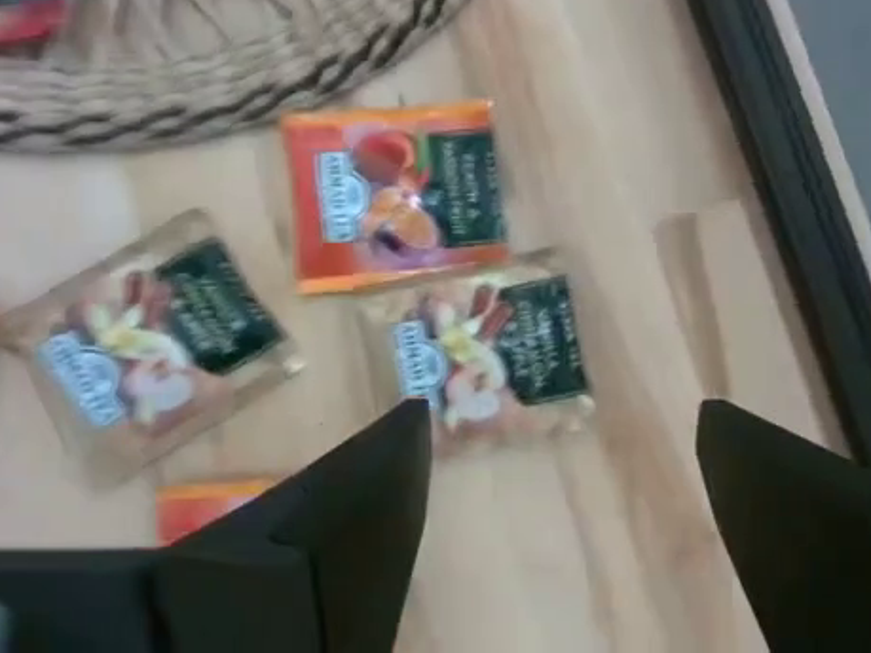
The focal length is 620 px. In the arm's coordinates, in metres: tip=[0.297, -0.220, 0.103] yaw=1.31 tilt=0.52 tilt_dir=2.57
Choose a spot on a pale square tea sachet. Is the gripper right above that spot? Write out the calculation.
Pale square tea sachet: pixel (488, 342)
Going straight down, the gripper lands at: (484, 408)
Gap right in the image ≈ 0.002 m
Gap up in the image ≈ 0.023 m
Image right, in the arm's axes = (cos(yaw), sin(yaw)) = (cos(1.31), sin(1.31)) = (0.258, 0.966)
Image up, in the arm's axes = (-sin(yaw), cos(yaw)) = (-0.966, 0.258)
Move = gap right × image right + gap up × image up = 0.002 × (0.258, 0.966) + 0.023 × (-0.966, 0.258) = (-0.022, 0.008) m
New position = tip + move = (0.297, -0.220) + (-0.022, 0.008) = (0.275, -0.212) m
Distance to move = √((-0.022)² + 0.008²) = 0.023 m
Lined up (within 0.02 m)? 0.023 ≥ 0.02, so no
